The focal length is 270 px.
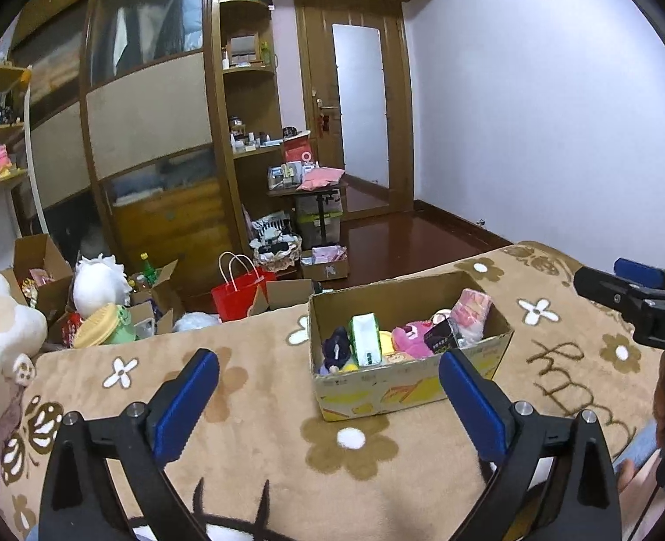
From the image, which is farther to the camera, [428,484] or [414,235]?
[414,235]

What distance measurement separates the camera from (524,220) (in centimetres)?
133.1

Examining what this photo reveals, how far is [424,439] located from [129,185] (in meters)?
1.536

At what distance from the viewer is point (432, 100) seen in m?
1.717

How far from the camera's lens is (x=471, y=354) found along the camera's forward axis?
267 mm

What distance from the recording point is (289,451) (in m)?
0.276

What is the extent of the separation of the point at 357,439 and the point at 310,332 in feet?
0.492

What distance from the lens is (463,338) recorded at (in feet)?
0.994

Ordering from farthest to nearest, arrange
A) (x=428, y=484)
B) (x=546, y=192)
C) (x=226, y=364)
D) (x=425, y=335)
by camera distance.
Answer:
(x=546, y=192) → (x=226, y=364) → (x=425, y=335) → (x=428, y=484)

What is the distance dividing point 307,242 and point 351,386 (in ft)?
4.734

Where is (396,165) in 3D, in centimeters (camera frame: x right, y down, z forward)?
(53.1, -87.6, 210.5)

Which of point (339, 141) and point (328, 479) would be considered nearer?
point (328, 479)

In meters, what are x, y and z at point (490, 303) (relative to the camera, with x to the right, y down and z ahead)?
(0.204, 0.042, 0.307)

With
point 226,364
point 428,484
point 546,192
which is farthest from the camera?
point 546,192

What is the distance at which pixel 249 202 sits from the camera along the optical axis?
4.748 ft

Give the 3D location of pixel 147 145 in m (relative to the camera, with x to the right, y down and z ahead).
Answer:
(-0.846, -0.576, 0.931)

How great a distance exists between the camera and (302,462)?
10.36 inches

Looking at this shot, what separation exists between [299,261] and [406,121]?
1531 millimetres

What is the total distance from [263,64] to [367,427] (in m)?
1.565

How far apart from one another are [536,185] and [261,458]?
1709 millimetres

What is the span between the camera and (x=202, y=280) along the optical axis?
55.62 inches

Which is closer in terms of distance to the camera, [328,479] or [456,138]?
[328,479]

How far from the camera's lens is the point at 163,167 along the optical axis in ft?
3.657
